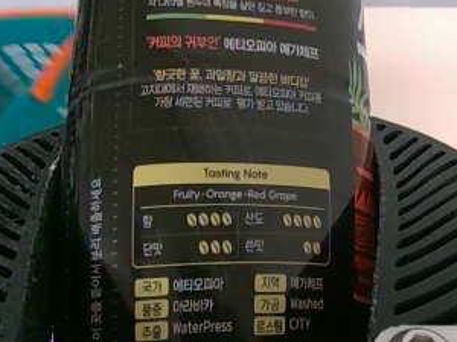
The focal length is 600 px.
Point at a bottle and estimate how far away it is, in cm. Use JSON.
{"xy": [214, 278], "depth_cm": 8.8}
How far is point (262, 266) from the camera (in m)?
0.089
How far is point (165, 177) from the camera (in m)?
0.091
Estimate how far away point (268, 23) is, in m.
0.099
